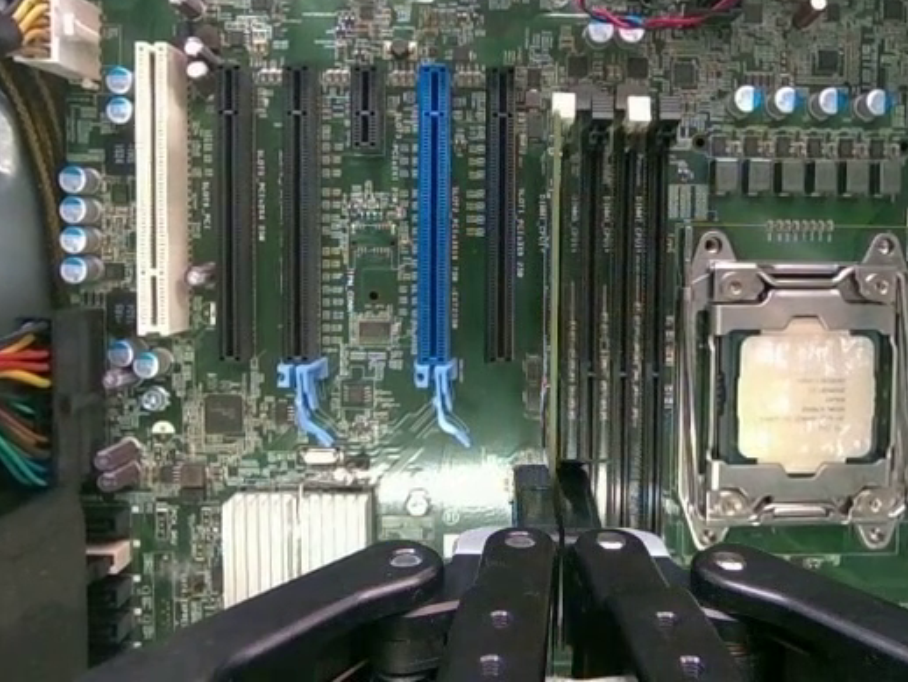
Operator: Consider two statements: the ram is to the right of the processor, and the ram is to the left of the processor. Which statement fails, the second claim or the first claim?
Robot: The first claim
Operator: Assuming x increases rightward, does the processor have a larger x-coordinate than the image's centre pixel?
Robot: Yes
